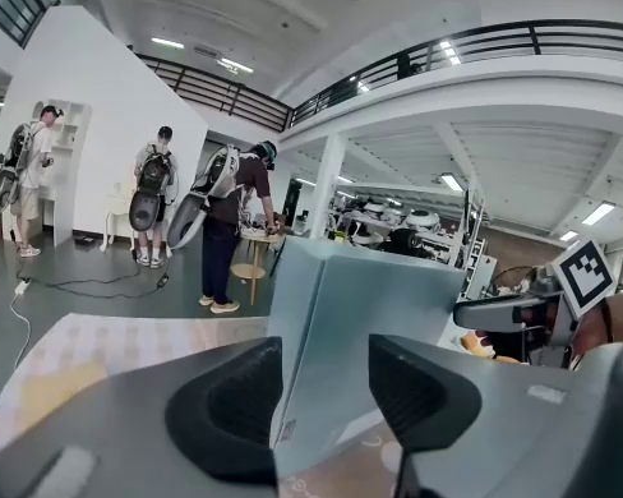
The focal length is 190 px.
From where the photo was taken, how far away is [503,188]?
2.741 m

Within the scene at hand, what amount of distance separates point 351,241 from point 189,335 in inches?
93.99

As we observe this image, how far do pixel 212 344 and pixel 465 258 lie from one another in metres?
2.177

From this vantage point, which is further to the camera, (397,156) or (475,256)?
(475,256)

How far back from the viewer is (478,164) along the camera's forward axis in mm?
2396

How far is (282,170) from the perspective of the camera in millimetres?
5735

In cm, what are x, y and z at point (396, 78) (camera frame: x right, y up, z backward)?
(130.2, 272.5, -227.0)

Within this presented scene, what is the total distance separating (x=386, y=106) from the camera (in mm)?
1879

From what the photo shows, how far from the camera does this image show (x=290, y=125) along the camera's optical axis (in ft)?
15.151

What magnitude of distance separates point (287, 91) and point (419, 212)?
20.450 feet

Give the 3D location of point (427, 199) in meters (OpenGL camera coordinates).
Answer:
(1.389, 0.594, -2.052)

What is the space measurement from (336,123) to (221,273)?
8.767ft

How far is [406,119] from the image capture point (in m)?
1.736

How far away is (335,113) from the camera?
2555 mm

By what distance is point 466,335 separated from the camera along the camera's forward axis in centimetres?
197.2

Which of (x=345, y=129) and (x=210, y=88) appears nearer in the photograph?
(x=345, y=129)

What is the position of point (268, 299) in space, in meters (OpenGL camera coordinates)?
(-0.483, -0.566, -2.126)

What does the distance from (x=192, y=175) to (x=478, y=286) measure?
7.889 m

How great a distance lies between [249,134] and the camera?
407.7 centimetres

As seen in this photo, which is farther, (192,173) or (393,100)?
(192,173)

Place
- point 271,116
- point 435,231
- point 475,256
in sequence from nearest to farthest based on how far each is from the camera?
point 435,231, point 271,116, point 475,256

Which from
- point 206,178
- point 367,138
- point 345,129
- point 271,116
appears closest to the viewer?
point 206,178

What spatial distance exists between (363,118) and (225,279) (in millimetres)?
2511
